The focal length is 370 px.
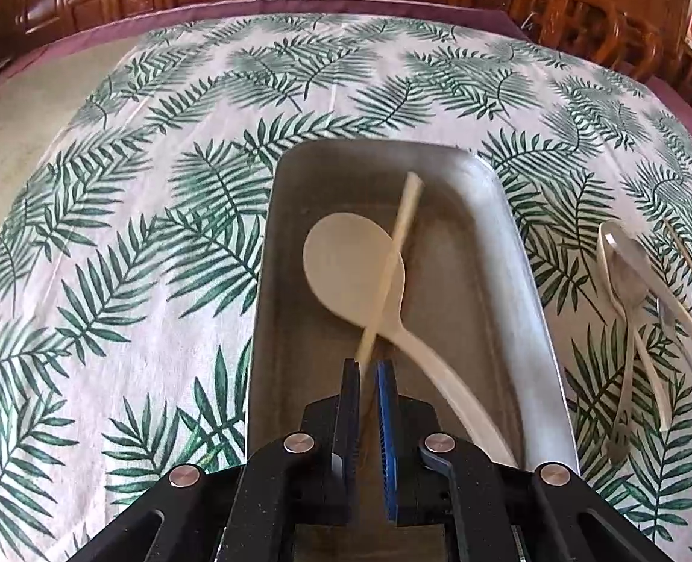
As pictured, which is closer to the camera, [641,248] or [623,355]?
[623,355]

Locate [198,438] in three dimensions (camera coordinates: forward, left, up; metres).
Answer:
(0.159, 0.073, -0.076)

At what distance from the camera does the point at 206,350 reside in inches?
7.25

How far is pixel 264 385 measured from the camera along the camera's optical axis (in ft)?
0.510

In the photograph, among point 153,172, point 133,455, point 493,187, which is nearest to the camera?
point 133,455

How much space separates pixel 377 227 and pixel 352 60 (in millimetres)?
281

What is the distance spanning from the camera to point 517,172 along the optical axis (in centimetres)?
27.4

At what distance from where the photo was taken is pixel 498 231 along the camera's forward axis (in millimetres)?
185

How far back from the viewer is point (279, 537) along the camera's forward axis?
5.5 cm

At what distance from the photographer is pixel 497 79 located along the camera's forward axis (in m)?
0.378

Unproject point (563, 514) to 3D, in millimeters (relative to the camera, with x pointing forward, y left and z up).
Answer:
(51, -40, -45)

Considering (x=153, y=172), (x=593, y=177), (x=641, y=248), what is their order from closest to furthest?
(x=641, y=248), (x=153, y=172), (x=593, y=177)

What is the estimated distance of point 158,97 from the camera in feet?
1.051

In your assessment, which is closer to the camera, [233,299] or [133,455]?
[133,455]

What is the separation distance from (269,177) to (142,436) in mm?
187

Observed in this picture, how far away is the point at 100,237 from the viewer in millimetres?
221

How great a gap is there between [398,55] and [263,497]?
46.0 cm

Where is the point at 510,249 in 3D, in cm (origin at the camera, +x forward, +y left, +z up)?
(17.3, -8.2, 1.6)

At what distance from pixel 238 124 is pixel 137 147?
94 mm

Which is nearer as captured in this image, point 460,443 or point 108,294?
point 460,443

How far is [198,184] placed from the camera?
249 millimetres

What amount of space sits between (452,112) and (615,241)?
0.193 metres

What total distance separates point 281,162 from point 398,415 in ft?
0.463
